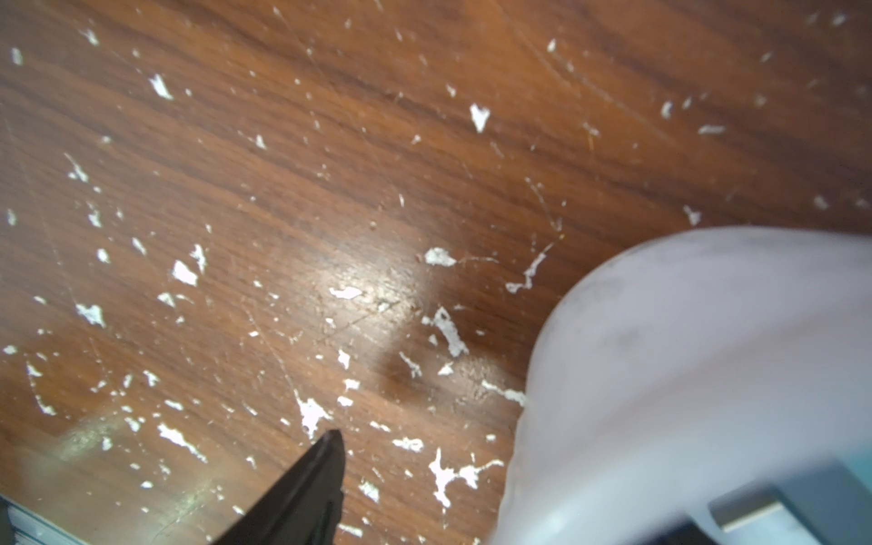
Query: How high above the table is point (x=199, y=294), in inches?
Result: about 0.0 in
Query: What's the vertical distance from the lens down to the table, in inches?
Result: about 3.4 in
